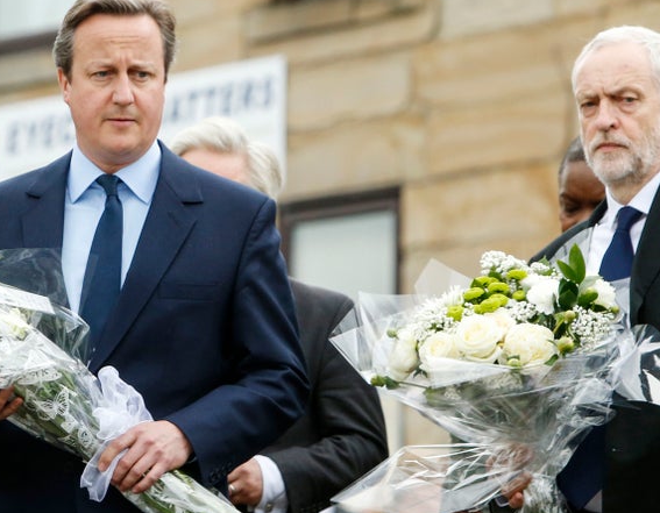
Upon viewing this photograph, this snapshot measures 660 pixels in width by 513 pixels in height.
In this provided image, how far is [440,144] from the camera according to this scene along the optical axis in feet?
78.5

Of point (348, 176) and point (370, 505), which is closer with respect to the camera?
point (370, 505)

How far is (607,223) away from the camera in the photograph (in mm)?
11465

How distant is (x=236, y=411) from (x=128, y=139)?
940mm

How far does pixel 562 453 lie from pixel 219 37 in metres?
15.7

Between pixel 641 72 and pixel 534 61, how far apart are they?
11.8m

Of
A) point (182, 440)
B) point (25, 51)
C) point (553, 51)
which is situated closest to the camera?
point (182, 440)

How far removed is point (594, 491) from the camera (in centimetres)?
1080

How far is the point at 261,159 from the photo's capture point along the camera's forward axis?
13655mm

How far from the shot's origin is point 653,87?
11306mm

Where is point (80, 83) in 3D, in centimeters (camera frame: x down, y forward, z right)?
(-47, 1060, -67)

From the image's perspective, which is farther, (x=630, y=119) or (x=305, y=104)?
(x=305, y=104)

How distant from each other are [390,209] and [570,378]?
1428cm

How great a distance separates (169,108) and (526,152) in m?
3.91

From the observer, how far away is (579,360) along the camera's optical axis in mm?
10227

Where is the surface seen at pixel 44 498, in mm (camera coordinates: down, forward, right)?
(618, 10000, -728)

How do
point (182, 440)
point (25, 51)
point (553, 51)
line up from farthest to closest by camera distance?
point (25, 51)
point (553, 51)
point (182, 440)

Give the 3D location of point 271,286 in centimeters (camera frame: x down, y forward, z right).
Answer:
(8, 1041, -15)

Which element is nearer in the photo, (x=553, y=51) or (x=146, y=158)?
(x=146, y=158)

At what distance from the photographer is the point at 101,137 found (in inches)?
415

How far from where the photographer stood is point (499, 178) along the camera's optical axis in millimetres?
23254

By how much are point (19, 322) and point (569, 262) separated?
1.63 m

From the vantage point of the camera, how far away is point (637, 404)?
34.8 feet
